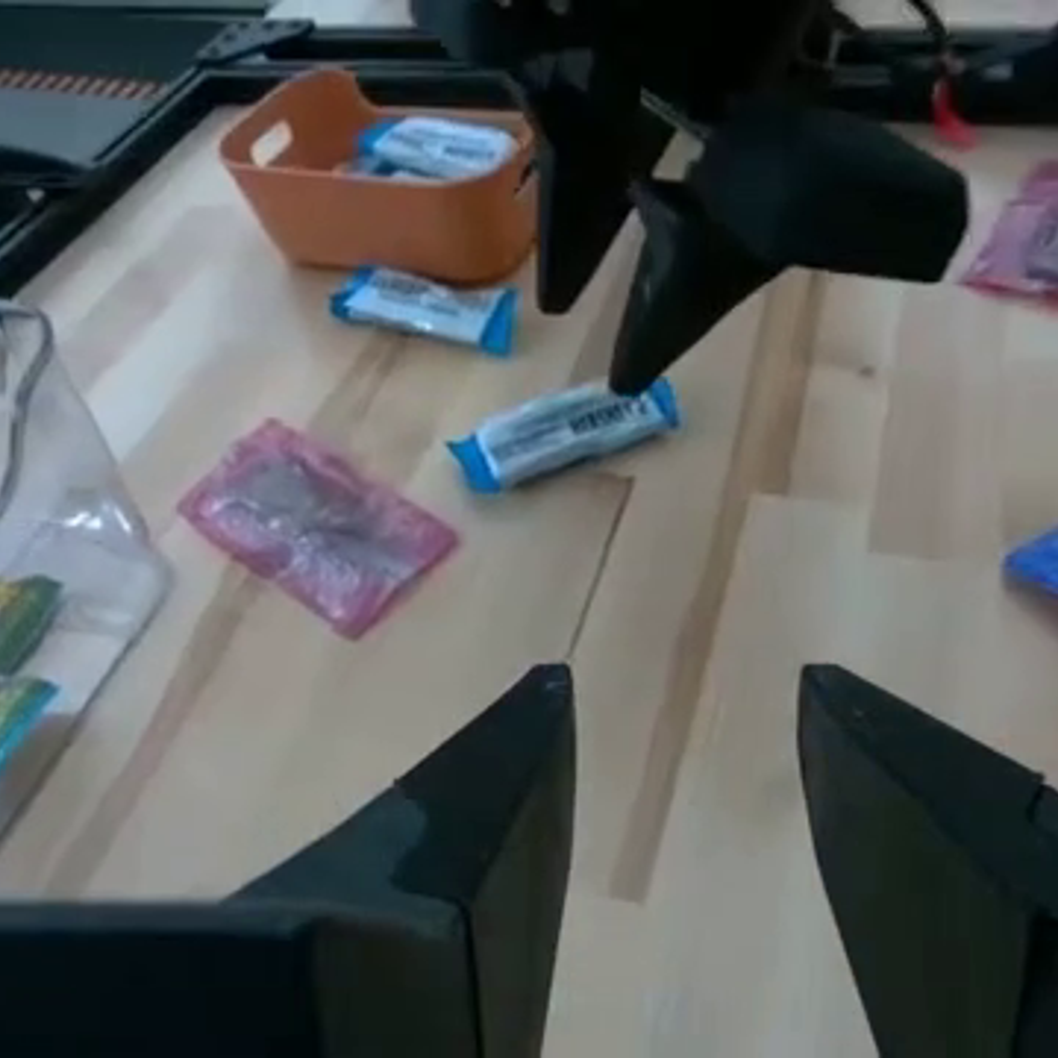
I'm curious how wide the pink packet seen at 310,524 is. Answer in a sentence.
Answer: The physical width of the pink packet seen at 310,524 comes out to 5.4 centimetres.
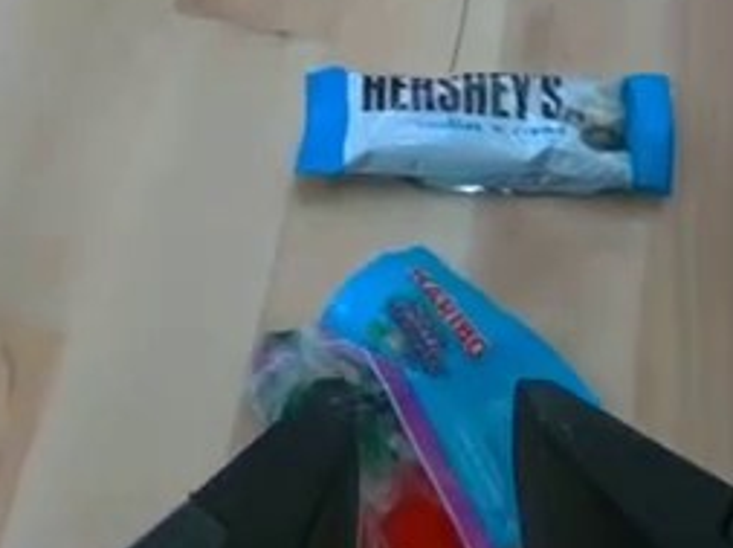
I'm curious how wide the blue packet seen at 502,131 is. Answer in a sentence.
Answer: The physical width of the blue packet seen at 502,131 comes out to 3.0 centimetres.
